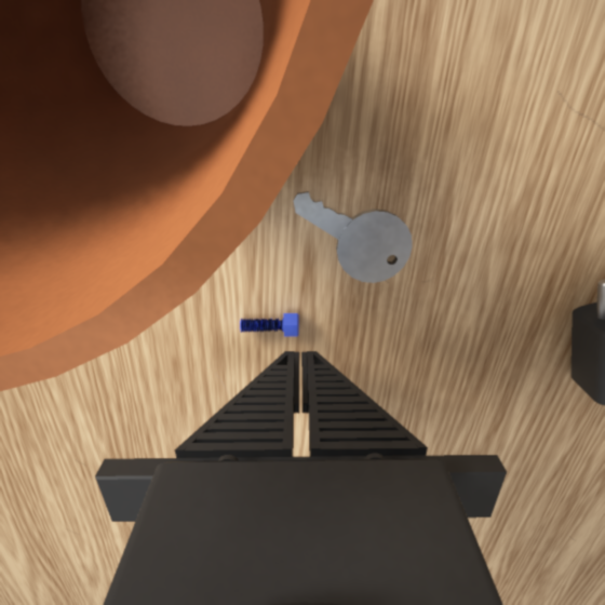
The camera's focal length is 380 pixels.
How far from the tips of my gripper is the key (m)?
0.050 m
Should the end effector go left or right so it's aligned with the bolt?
left
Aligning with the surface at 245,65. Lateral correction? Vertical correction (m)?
left: 0.016 m, up: 0.096 m
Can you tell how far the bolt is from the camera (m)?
0.154 m
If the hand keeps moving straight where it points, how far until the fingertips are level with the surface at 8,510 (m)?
0.016 m
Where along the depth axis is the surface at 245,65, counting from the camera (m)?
0.114 m
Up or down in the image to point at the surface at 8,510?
down
